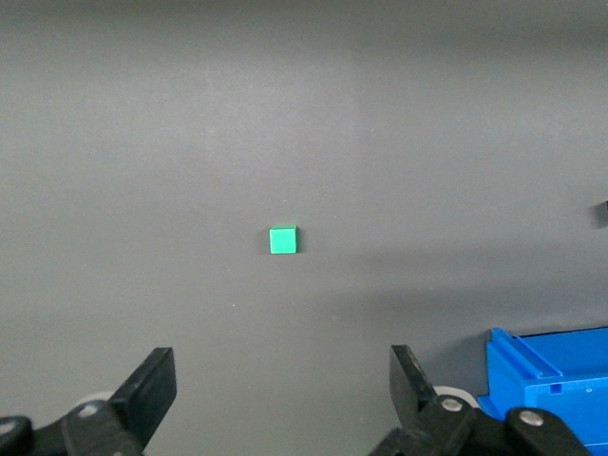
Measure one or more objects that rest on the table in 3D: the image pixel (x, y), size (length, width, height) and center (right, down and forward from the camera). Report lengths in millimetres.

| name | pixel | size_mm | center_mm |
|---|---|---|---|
| green cube | [283, 239] | [39, 36, 17] | [-30, 17, 557] |

